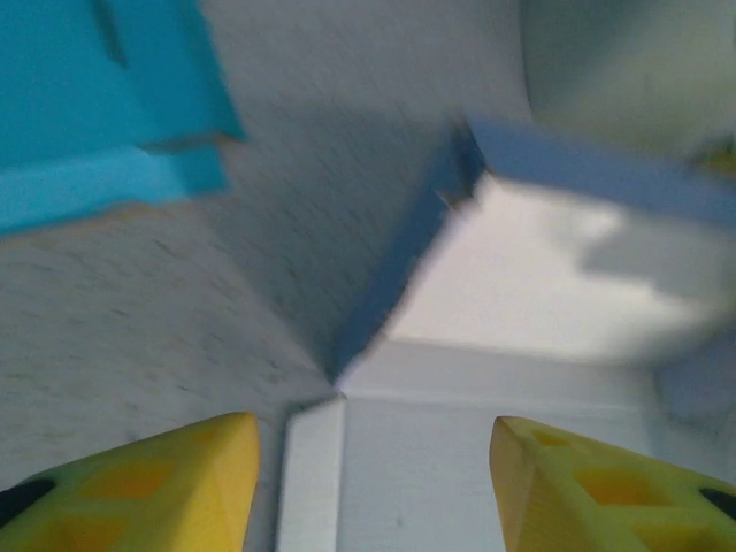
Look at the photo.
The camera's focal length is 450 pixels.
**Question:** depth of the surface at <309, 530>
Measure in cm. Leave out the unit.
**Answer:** 19.1

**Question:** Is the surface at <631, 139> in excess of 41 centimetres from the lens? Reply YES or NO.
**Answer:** NO

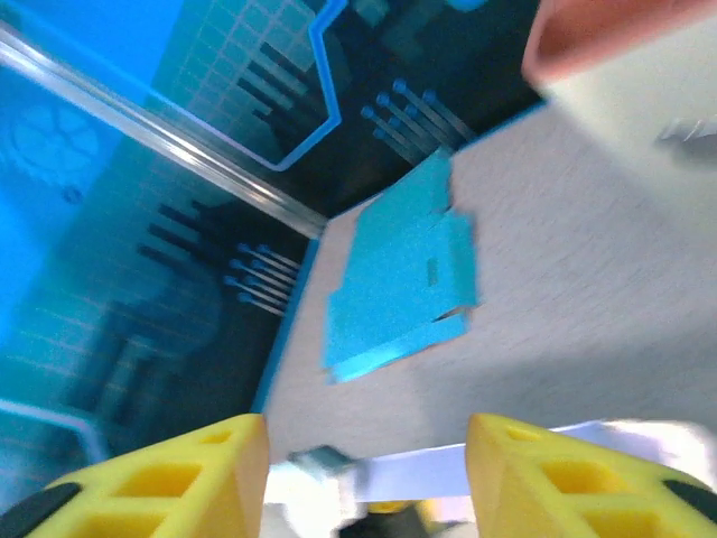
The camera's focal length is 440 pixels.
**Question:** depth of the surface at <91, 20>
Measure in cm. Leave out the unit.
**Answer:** 63.8

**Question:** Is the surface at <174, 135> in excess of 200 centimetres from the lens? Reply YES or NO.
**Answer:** NO

